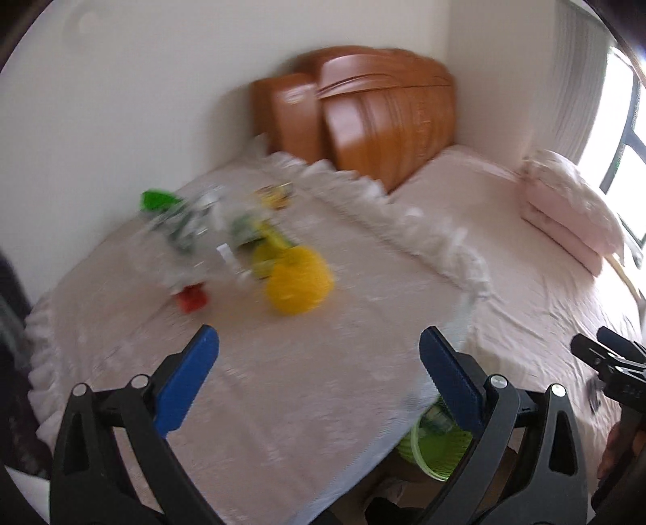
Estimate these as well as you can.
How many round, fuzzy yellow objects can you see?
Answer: One
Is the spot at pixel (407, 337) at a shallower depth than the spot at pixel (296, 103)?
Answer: Yes
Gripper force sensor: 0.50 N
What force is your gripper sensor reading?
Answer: 0.50 N
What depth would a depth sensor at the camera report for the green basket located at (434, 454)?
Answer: Around 21.0 inches.
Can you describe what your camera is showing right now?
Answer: My gripper's two blue-padded jaws are open in front of a bed with pale pink covers, a carved headboard and a few items lying on it, including a fuzzy yellow one, with a window on the right.
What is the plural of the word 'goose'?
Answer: Geese
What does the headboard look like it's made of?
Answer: Wood
